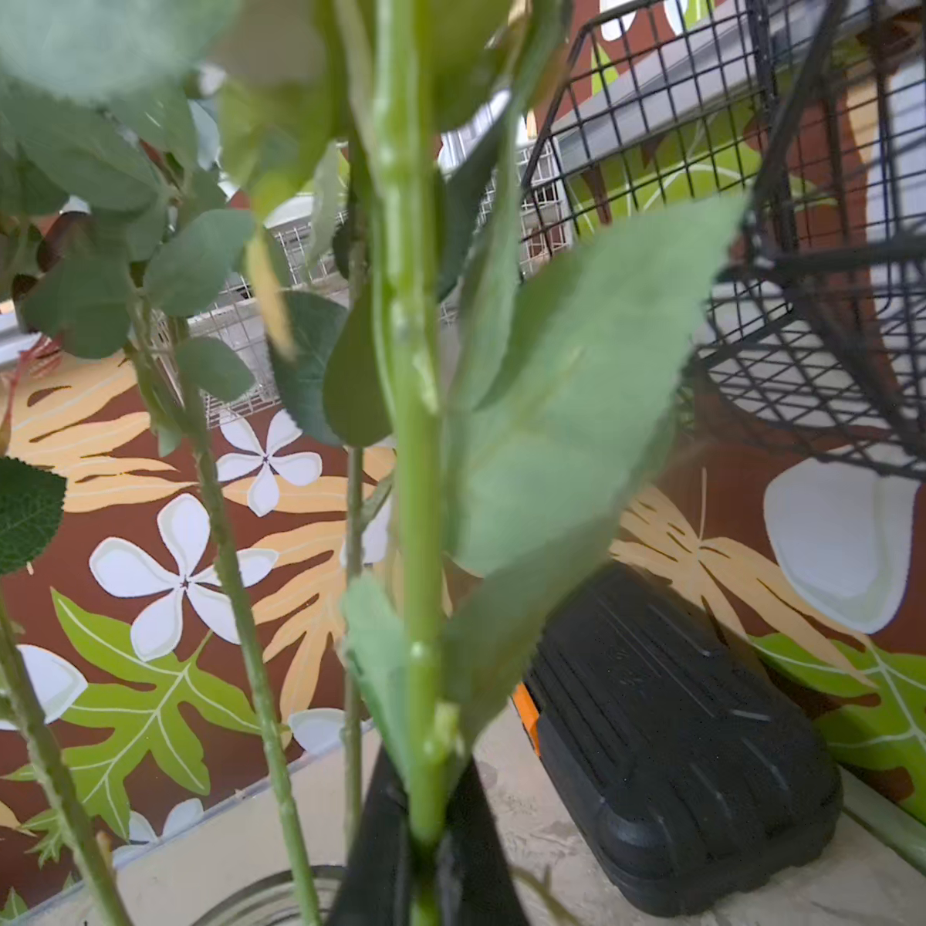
Along the viewing direction, how far away is the green stem at (193, 407) (centimetres)?
16.5 cm

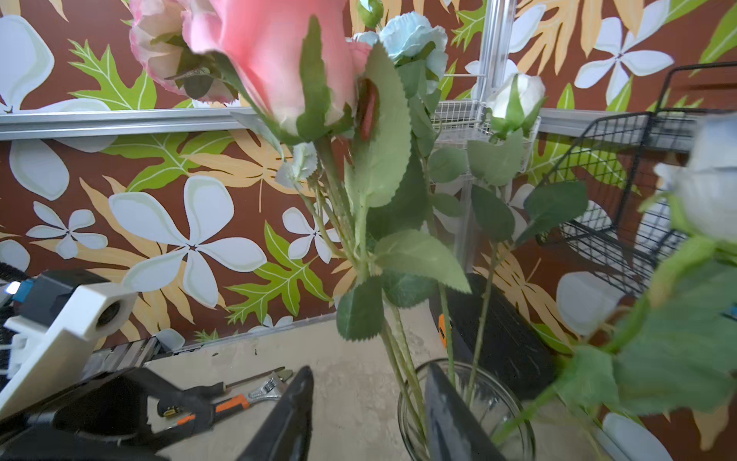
Along the viewing direction, how far away is the pink rose at (257, 31) (centimetres)?
7.8 cm

